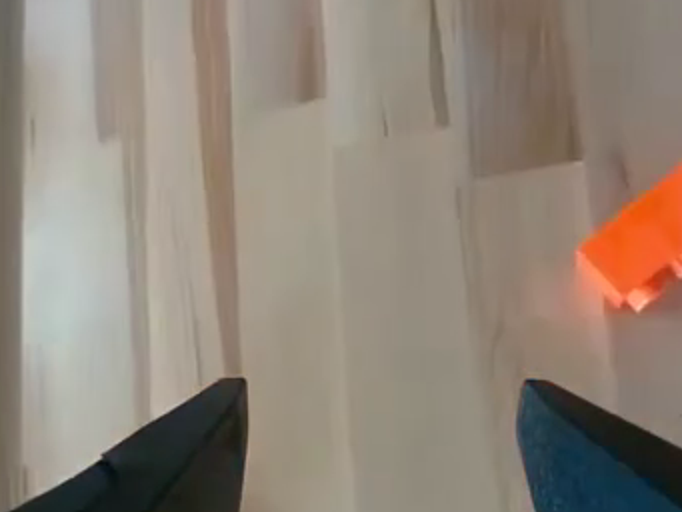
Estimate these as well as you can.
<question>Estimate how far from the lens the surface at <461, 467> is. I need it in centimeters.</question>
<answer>21.2 cm or so.</answer>
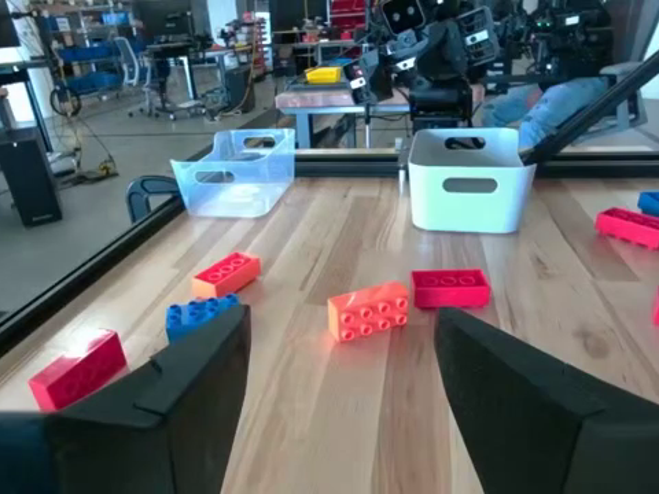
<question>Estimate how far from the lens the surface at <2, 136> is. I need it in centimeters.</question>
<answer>276.0 cm or so.</answer>
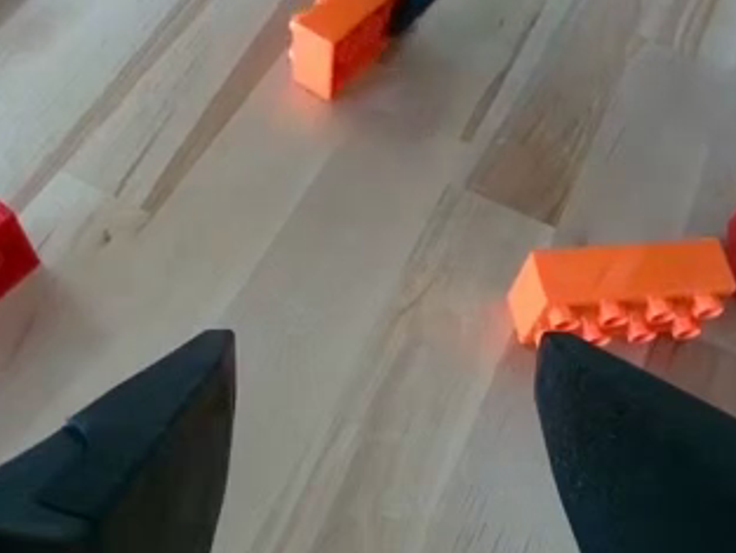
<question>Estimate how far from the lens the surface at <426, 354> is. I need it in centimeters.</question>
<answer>25.8 cm or so.</answer>
